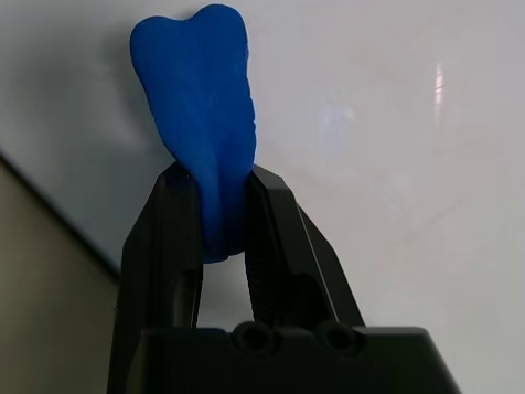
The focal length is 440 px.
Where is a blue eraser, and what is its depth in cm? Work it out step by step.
Pixel: (189, 63)
Edge pixels: (184, 20), (231, 254)
Apparent span = sqrt((231 - 184)^2 + (254 - 20)^2) = 239 px
True span: about 6.4 cm
Distance from the camera = focal length * true span / apparent span = 440 * 6.4 / 239 = 11.8 cm
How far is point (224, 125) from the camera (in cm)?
11.5
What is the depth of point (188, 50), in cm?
11.4
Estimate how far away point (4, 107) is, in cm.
16.7
